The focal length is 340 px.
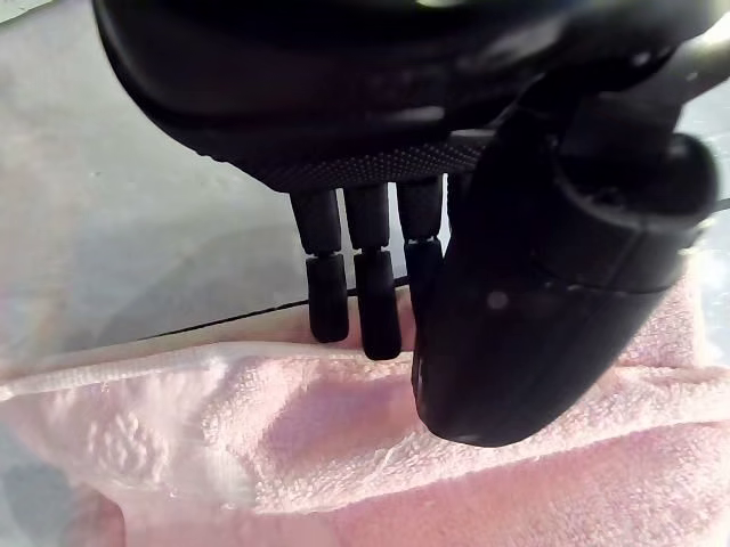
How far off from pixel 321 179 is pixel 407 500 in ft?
0.422

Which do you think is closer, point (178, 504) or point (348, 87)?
point (348, 87)

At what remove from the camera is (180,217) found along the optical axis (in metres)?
0.198

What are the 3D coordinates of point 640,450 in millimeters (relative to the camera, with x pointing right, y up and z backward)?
(97, -61, -129)

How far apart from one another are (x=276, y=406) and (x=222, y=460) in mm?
32

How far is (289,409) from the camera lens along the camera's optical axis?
0.142 m

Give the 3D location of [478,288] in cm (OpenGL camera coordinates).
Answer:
(1.5, 0.0, -5.4)

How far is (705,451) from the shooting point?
0.406 feet

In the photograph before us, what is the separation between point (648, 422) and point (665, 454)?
13 millimetres

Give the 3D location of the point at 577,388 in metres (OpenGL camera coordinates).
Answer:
(0.036, -0.018, -0.063)

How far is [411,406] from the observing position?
0.135m

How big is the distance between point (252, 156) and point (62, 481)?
0.703ft

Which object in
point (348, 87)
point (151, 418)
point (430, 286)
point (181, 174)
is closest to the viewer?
point (348, 87)

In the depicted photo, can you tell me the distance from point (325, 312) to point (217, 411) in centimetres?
6.4

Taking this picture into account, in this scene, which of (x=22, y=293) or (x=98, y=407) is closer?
(x=98, y=407)

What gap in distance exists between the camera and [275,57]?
0.145 ft

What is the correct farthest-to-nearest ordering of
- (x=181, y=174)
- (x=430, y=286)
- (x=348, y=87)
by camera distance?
(x=181, y=174)
(x=430, y=286)
(x=348, y=87)

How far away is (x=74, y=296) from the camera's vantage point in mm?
198

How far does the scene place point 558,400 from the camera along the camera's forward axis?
6.7cm

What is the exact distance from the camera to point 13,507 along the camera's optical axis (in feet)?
0.563

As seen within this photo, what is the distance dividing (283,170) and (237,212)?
14.3 centimetres

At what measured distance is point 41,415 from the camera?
0.518 feet

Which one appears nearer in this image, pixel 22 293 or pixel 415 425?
pixel 415 425
